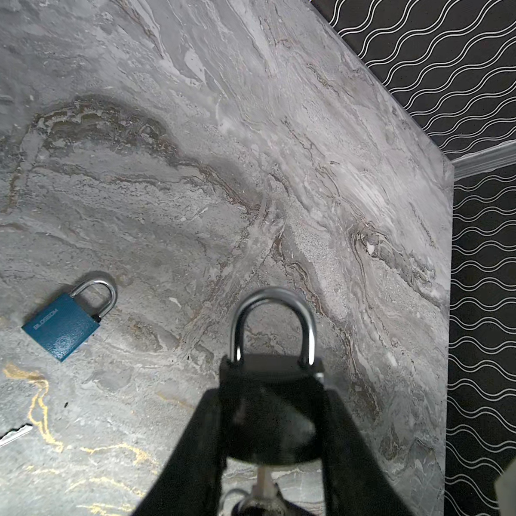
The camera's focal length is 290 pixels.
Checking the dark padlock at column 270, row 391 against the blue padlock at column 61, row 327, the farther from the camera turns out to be the blue padlock.
